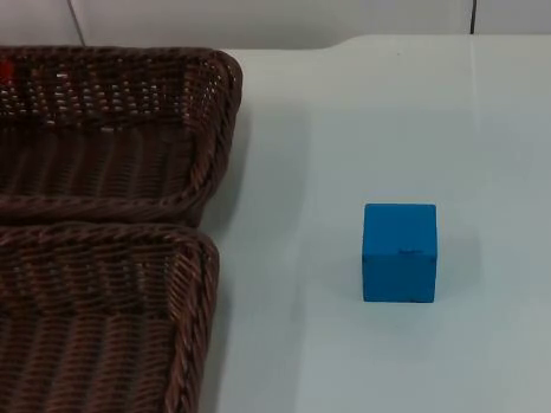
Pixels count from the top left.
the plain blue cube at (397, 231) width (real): 5cm.
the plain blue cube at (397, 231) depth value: 47cm.
